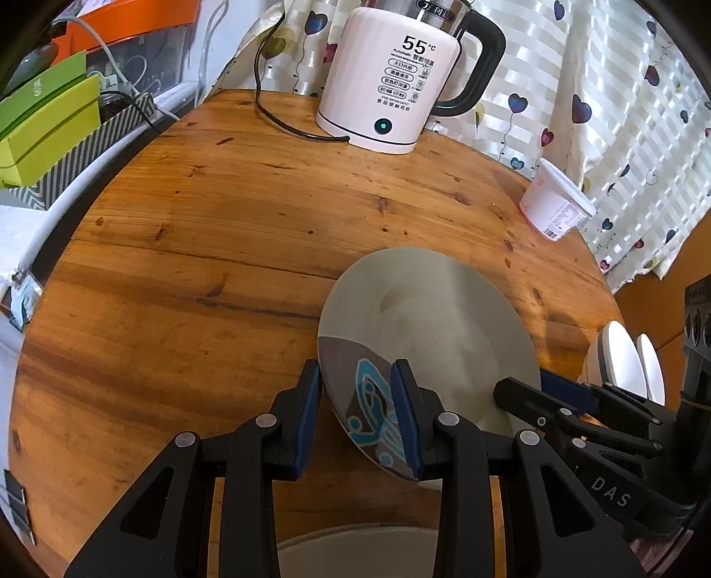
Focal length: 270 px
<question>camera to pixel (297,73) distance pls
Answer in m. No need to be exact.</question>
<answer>0.35 meters</answer>
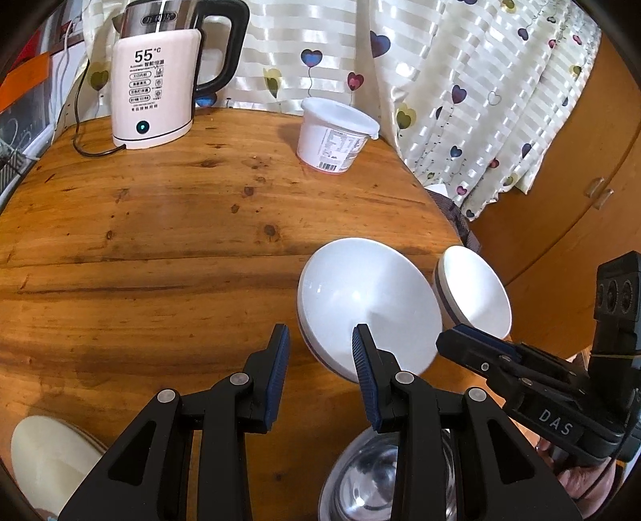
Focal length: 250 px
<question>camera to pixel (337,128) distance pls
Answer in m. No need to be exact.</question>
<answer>0.28 meters</answer>
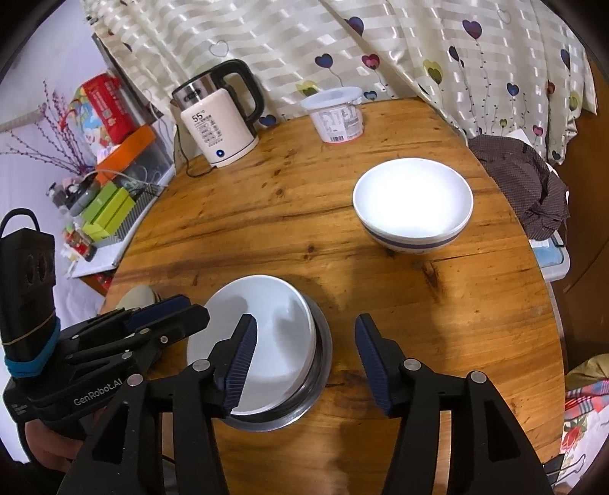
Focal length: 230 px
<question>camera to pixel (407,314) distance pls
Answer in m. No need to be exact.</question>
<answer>0.19 meters</answer>
